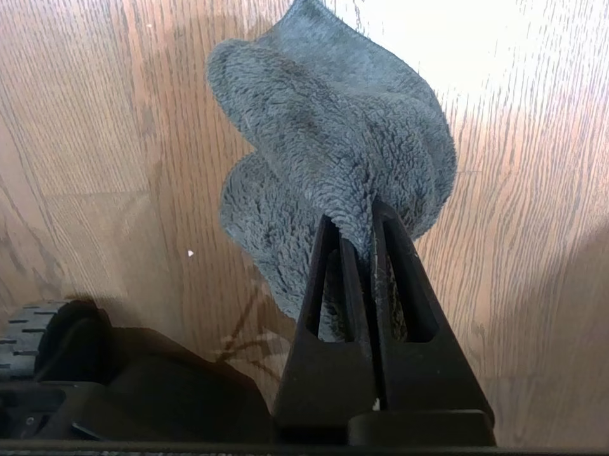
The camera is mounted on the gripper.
Q: Looking at this photo, what's the depth of the surface at (582, 132) in centimeters? Number only.
A: 42.9
Q: How far is the surface at (167, 237) from where the picture was taken in centimeters? Number only.
A: 50.4
Q: I need the actual distance from the surface at (582, 132) to the surface at (545, 87), not the on-screen one. Report lengths in centimeters. Number only.
A: 6.8
Q: What's the depth of the surface at (523, 36) in this frame in centimeters? Number only.
A: 39.6
Q: What's the distance from my viewpoint to the surface at (587, 58) in centimeters? Number only.
A: 39.9
